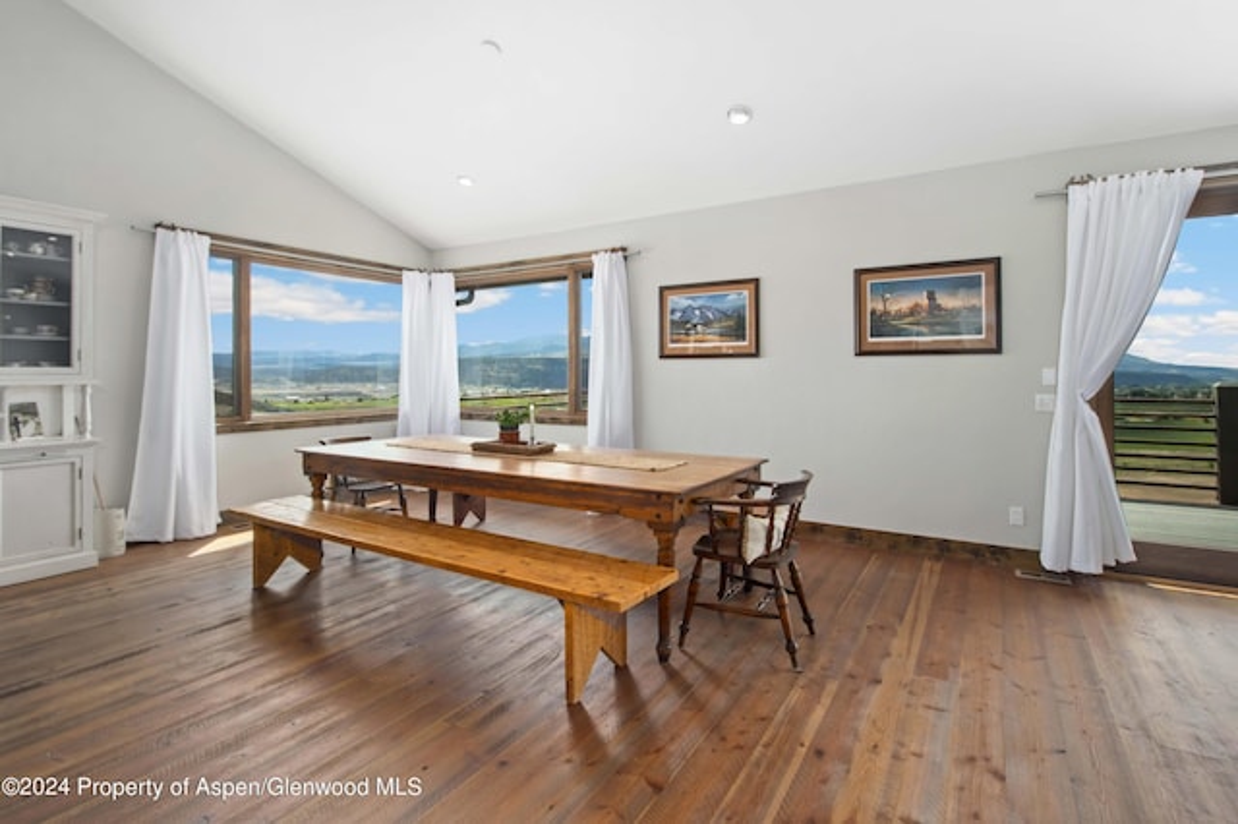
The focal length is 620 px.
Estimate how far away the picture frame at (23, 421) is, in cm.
371.3
